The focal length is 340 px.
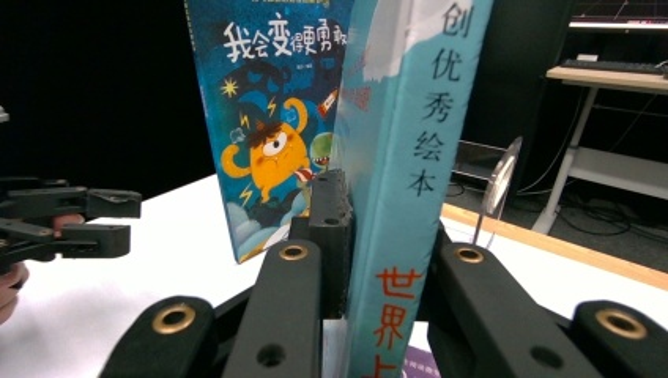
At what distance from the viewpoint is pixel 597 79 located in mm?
1156

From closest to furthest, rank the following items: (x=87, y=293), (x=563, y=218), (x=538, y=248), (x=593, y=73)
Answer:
(x=87, y=293)
(x=538, y=248)
(x=593, y=73)
(x=563, y=218)

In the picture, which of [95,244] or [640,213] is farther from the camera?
[640,213]

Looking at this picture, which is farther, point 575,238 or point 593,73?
point 575,238

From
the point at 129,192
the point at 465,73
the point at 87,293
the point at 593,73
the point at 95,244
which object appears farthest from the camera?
the point at 593,73

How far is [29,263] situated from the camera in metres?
0.388

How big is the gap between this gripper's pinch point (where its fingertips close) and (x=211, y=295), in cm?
29.0

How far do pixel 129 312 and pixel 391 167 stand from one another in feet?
1.178

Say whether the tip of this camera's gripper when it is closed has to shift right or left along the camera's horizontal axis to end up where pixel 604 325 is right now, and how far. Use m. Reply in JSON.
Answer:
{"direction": "right", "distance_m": 0.034}

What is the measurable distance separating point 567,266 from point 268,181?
1.179ft

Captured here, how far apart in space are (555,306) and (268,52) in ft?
1.267

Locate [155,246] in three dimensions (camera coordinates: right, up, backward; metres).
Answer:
(-0.220, -0.071, -0.421)

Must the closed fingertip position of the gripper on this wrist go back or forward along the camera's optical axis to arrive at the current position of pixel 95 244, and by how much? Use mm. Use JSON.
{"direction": "forward", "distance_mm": 116}

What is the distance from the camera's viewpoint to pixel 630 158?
57.34 inches

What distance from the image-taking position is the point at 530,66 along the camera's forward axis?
143.2 centimetres

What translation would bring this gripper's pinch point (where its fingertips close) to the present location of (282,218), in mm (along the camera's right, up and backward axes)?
(-71, -30, -313)

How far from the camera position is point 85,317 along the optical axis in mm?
321

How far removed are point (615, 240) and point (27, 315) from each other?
2033 mm

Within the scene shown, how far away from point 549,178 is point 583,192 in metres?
0.259

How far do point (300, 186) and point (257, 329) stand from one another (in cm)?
38.4

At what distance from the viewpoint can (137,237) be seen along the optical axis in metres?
0.439

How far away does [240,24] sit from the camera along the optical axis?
0.321 meters

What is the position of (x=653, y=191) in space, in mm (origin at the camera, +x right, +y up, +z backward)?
(1356, -10, -1443)

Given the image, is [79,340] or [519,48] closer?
[79,340]

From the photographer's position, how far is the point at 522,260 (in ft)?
1.320

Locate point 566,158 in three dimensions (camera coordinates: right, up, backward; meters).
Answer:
(1.066, 0.140, -1.556)

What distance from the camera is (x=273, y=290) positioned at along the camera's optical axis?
6.0 cm
